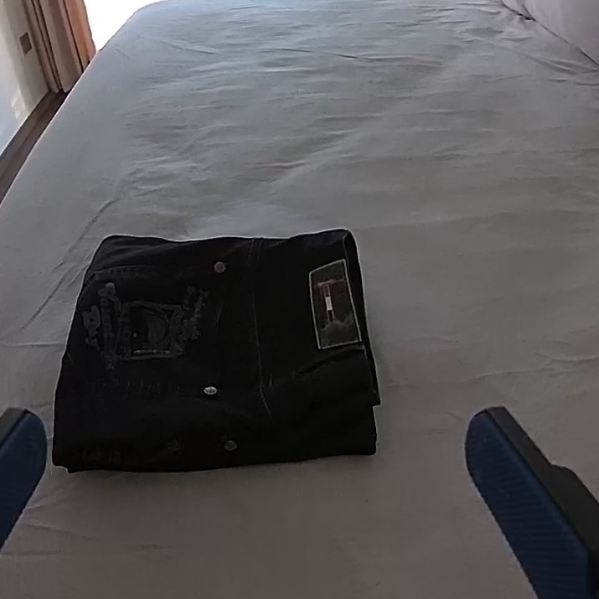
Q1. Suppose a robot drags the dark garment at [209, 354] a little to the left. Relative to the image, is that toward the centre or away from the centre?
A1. away from the centre

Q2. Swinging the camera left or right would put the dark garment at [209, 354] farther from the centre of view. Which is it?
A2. right

